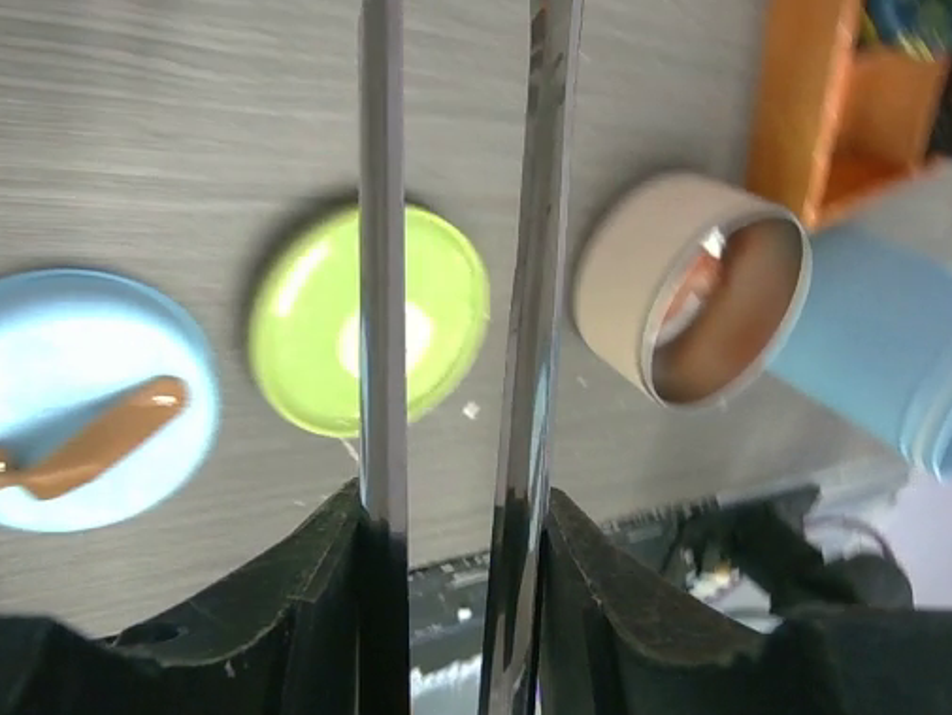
Which way, and how far, should the hand shift sideways to be centered on the light-blue cylinder?
[A] right: 241 millimeters [B] left: 241 millimeters
=> A
I need the approach-axis distance from the fingertips to the light-blue cylinder.
[A] 95 millimeters [B] 196 millimeters [C] 407 millimeters [D] 46 millimeters
=> B
